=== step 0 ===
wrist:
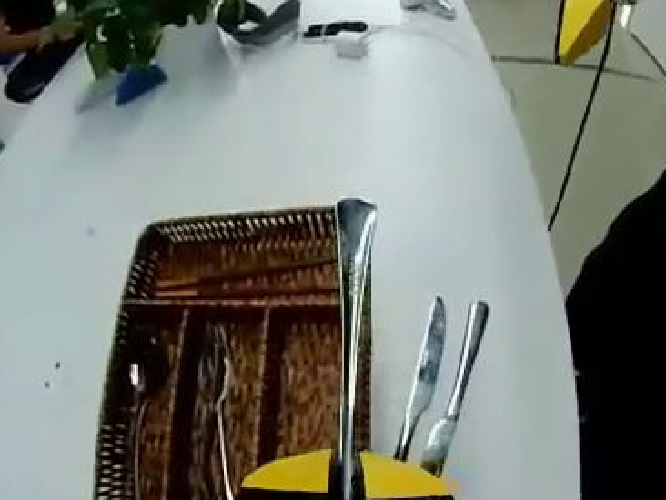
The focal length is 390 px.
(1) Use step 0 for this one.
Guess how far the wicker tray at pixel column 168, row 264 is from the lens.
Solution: Approx. 16.7 inches
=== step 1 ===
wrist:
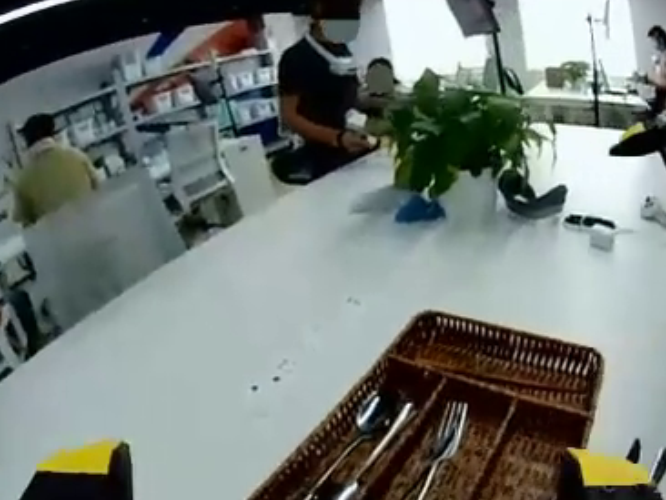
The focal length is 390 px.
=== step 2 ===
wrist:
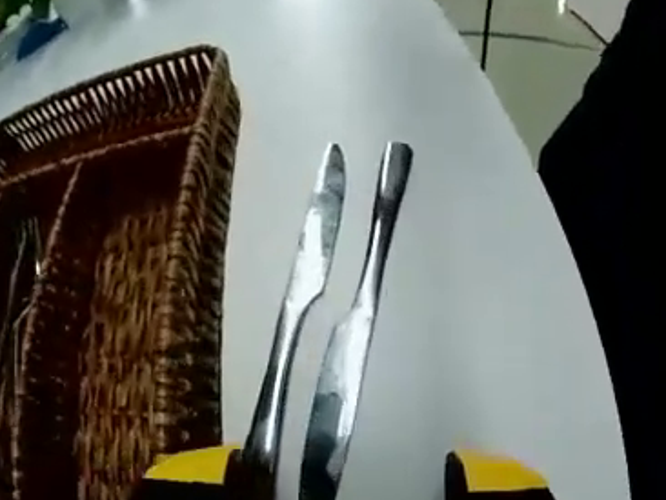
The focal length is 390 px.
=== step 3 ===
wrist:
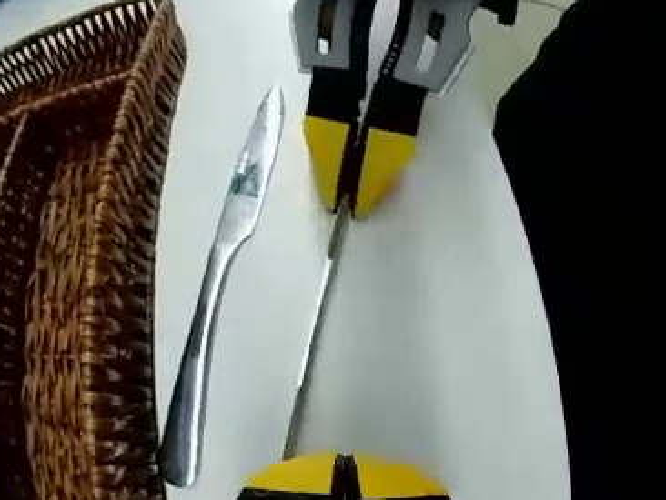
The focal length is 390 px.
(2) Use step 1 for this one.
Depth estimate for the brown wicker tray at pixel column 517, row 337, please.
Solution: Approx. 16.7 inches
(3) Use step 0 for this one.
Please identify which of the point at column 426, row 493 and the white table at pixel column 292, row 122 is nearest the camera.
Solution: The point at column 426, row 493
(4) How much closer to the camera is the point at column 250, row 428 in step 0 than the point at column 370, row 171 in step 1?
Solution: 39.3 inches
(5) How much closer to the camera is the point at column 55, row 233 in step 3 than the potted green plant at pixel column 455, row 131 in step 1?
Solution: 19.6 inches
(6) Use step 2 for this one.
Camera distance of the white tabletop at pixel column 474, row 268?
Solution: Approx. 7.5 inches
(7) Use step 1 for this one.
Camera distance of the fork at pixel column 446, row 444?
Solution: Approx. 13.9 inches
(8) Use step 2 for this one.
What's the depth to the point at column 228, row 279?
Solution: Approx. 7.8 inches
